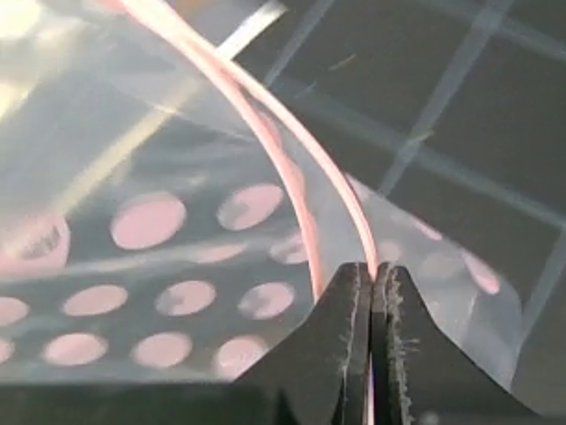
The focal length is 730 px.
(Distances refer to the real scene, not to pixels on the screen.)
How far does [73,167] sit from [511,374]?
0.936 ft

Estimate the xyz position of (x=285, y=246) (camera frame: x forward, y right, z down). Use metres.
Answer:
(0.413, 0.003, 0.019)

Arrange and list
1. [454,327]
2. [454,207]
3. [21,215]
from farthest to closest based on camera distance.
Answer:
[21,215] → [454,207] → [454,327]

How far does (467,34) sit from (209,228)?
0.205 m

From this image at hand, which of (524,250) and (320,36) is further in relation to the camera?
(320,36)

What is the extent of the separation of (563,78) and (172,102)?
9.68 inches

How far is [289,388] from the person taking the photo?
8.5 centimetres

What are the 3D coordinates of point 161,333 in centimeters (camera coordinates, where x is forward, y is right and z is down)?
(41.0, -6.5, 6.6)

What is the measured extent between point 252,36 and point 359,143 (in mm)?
108

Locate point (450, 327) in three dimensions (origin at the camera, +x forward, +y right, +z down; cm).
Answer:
(38.7, 9.1, 6.3)

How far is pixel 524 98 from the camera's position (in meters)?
0.432

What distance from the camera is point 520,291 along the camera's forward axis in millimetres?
390

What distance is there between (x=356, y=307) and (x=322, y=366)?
0.026 m

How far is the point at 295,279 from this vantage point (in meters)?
0.407

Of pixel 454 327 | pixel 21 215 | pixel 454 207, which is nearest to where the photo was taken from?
pixel 454 327

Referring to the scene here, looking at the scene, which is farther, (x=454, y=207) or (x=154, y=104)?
(x=154, y=104)

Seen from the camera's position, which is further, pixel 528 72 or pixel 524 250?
pixel 528 72

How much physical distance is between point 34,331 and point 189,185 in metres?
0.116

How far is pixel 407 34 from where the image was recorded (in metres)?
0.464

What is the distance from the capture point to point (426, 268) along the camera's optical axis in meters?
0.403

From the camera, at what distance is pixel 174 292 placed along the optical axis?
416 mm

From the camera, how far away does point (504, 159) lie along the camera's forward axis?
42.0cm

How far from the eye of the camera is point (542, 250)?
396mm
